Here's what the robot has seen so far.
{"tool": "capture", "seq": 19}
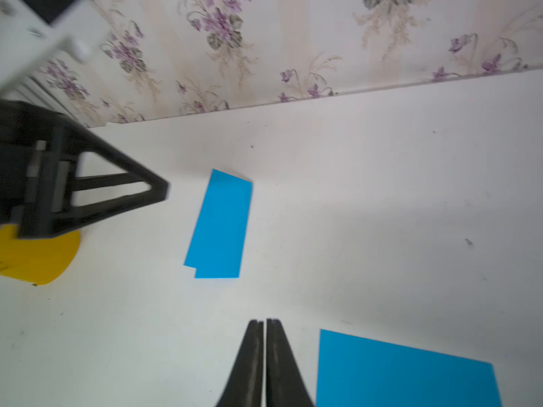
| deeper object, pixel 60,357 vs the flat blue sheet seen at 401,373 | Pixel 60,357. |
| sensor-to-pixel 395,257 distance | 22.0 cm. |
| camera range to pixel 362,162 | 28.4 cm. |
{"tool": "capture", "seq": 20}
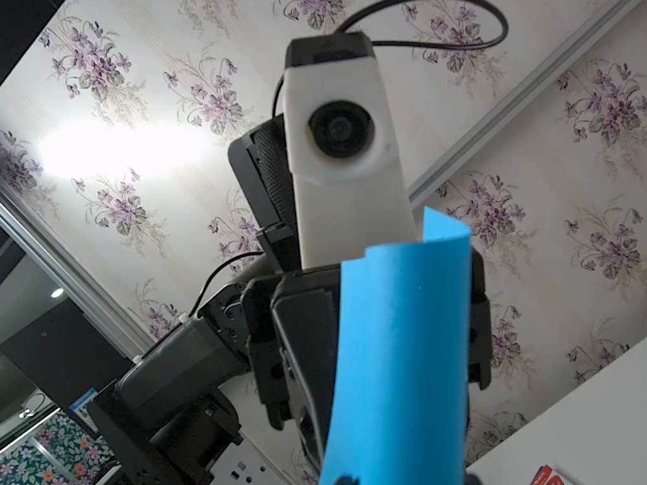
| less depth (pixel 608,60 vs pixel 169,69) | Pixel 608,60. |
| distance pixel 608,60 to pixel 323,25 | 41.8 cm. |
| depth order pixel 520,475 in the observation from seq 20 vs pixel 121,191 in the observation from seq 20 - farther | Pixel 121,191 in the observation from seq 20. |
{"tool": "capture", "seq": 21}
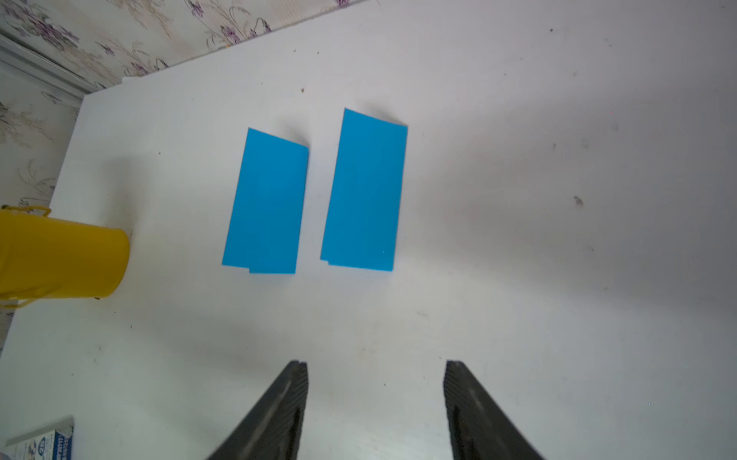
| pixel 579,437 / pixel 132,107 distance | 67.3 cm. |
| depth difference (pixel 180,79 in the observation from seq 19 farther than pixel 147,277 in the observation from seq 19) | 15.3 cm. |
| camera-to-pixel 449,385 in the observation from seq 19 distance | 16.9 cm. |
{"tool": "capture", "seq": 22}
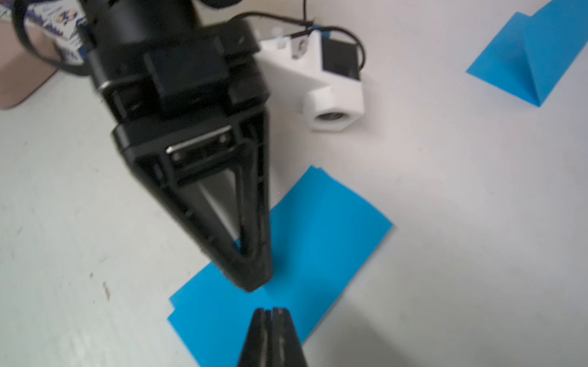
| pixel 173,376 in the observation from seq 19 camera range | 21.8 cm. |
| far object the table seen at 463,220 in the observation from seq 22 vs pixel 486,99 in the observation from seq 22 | Pixel 486,99 in the observation from seq 22. |
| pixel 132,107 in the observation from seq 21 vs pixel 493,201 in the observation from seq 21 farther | Pixel 132,107 in the observation from seq 21. |
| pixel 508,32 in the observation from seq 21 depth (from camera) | 21.5 cm. |
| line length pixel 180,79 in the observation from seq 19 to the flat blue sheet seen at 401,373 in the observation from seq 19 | 51.3 cm. |
